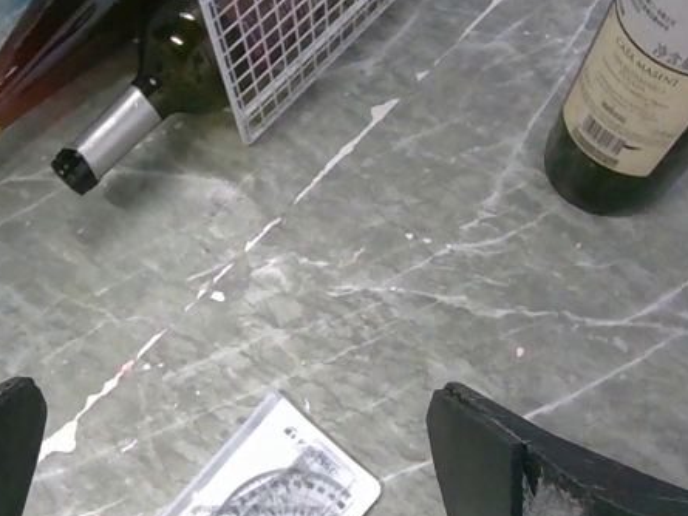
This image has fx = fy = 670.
Question: What's the camera's distance to the wine bottle at <178, 87>?
A) 192 mm
B) 852 mm
C) 404 mm
D) 1795 mm
Answer: C

Question: Tell me if the wine bottle at <178, 87> is further right than the fingers.
A) Yes
B) No
Answer: B

